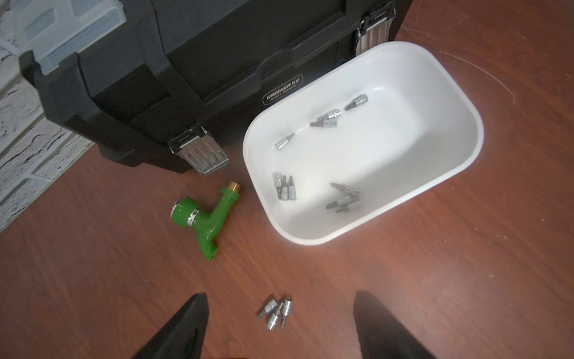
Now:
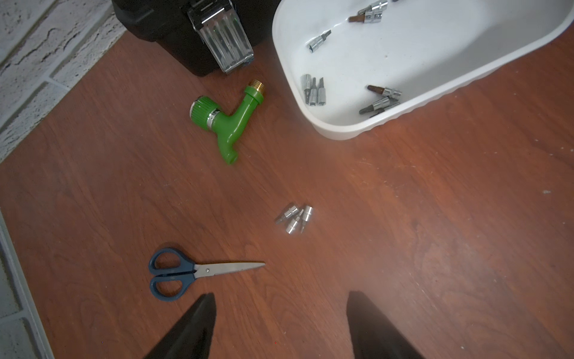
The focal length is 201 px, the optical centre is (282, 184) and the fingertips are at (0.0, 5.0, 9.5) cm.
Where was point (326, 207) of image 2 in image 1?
[304, 298]
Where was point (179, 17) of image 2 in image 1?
[159, 147]
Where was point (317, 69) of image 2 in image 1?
[286, 166]
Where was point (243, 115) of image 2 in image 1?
[221, 213]
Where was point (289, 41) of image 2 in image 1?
[259, 151]
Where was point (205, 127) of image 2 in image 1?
[185, 225]
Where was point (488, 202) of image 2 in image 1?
[446, 287]
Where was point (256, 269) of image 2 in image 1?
out of view
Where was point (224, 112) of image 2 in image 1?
[204, 208]
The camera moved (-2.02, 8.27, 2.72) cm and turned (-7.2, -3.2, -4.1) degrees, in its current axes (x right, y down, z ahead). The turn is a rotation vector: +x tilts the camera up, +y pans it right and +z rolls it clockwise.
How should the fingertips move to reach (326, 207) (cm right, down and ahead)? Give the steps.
Same point in image 1: (304, 298)
Lens distortion: small, but non-square pixels can throw off triangulation
Estimated depth ≈ 25.5 cm
Right of the camera = (x - centre x) · depth / focal length = (326 - 282) · 25.5 / 201 = 5.6 cm
Down from the camera = (y - centre y) · depth / focal length = (207 - 184) · 25.5 / 201 = 2.9 cm
From the fingertips = (right, down, depth) - fingertips = (5.6, 2.9, 25.5) - (0.0, 5.0, 9.5) = (5.6, -2.1, 16.0) cm
Would the fingertips close on that exact spot? no
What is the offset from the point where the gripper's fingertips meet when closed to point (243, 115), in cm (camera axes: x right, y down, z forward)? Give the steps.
Same point in image 1: (221, 213)
Lens distortion: small, but non-square pixels can throw off triangulation
Estimated depth ≈ 26.7 cm
Right of the camera ≈ -5.3 cm
Down from the camera ≈ -8.6 cm
From the fingertips = (right, down, depth) - fingertips = (-5.3, -8.6, 26.7) - (0.0, 5.0, 9.5) = (-5.3, -13.6, 17.2) cm
Would the fingertips close on that exact spot? no
